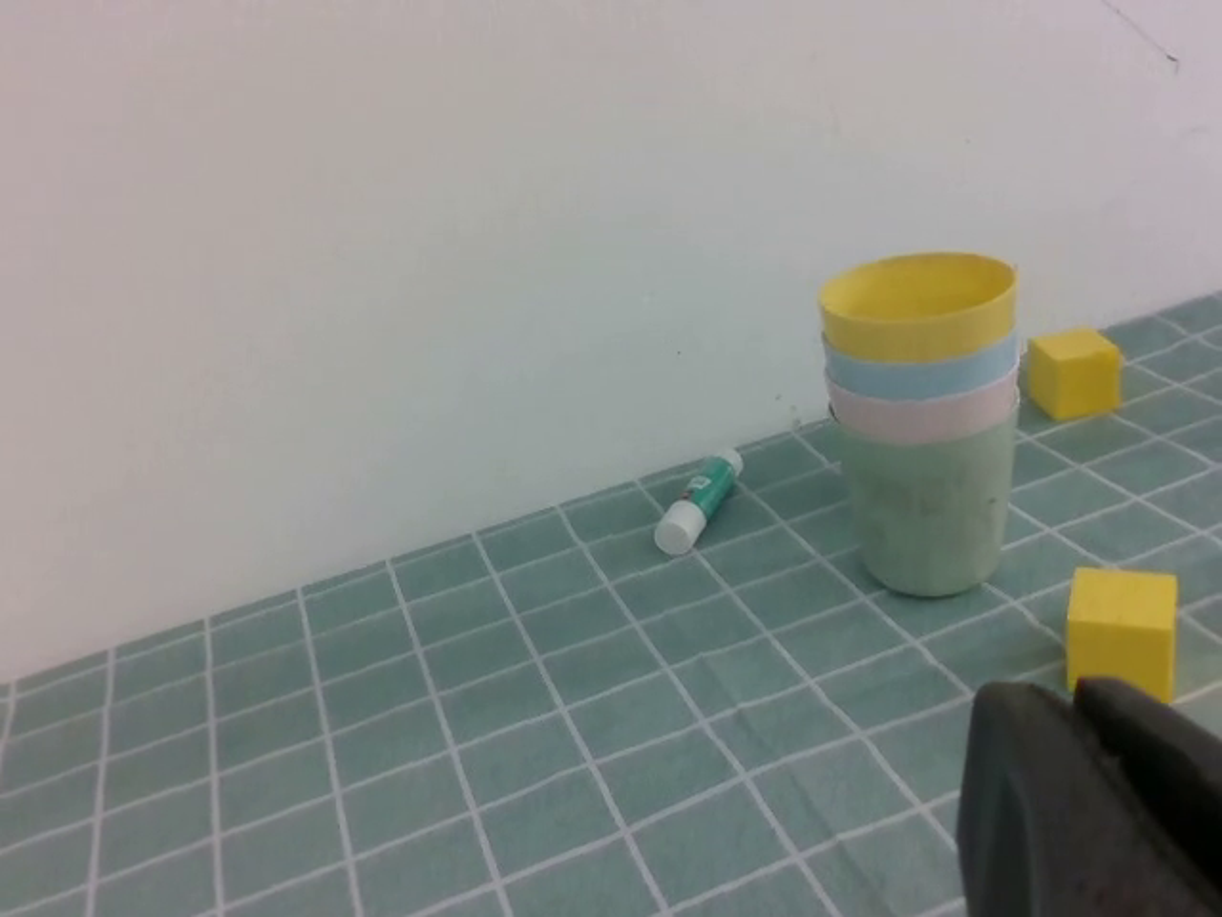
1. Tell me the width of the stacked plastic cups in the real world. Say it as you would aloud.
Sixty-nine millimetres
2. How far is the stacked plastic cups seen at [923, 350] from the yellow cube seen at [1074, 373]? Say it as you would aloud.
Two hundred twenty-two millimetres
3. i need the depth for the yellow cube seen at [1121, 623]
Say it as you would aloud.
Four hundred twenty-one millimetres
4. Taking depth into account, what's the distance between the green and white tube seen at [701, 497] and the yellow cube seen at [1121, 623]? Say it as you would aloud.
Two hundred thirty-two millimetres
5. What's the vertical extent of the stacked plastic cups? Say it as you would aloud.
One hundred thirty-eight millimetres
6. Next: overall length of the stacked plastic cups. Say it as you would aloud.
One hundred forty-nine millimetres
